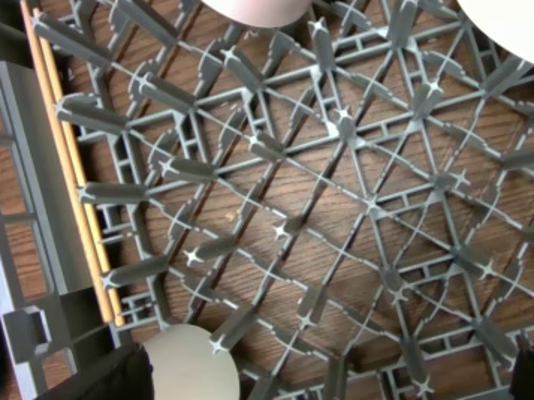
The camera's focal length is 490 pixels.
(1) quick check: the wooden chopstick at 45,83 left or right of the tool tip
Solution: left
